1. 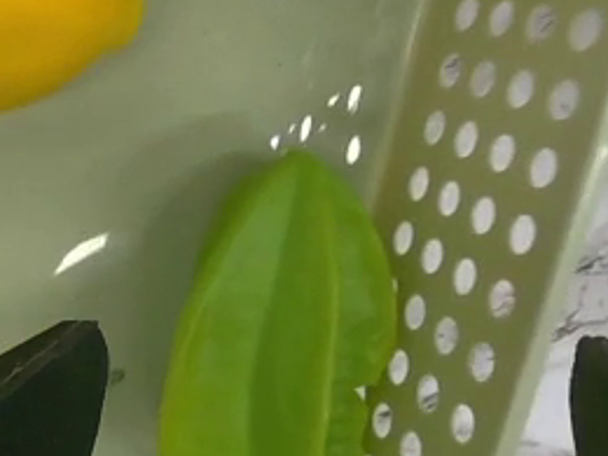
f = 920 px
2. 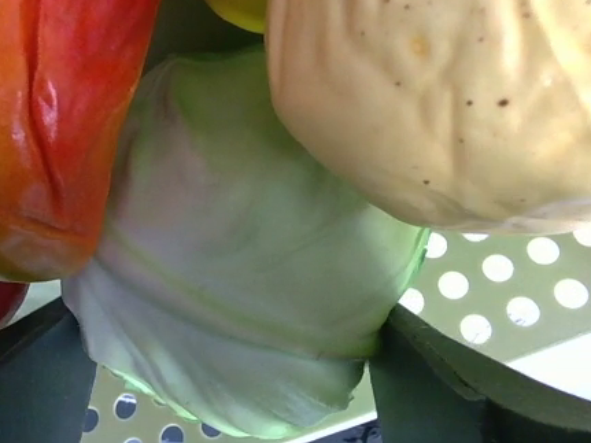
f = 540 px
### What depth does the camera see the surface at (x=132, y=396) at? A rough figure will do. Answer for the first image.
247 millimetres

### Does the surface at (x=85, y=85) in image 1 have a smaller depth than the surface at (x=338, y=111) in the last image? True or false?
false

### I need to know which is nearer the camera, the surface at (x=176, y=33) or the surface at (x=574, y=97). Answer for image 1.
the surface at (x=574, y=97)

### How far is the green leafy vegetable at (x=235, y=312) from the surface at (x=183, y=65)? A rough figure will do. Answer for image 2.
48 millimetres

